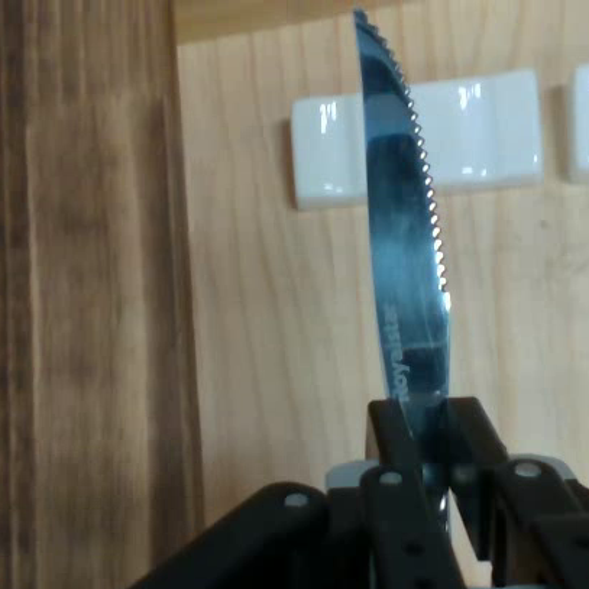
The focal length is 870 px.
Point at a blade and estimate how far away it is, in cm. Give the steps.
Pixel: (407, 252)
Opposite edges: (370, 238), (438, 232)
Apparent size = √((438 - 370)² + (238 - 232)²) = 68 px
True size ≈ 1.5 cm
Depth = focal length × true size / apparent size = 870 × 1.5 / 68 = 19.2 cm
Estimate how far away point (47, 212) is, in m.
0.291
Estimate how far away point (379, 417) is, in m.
0.182
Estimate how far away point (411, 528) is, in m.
0.126
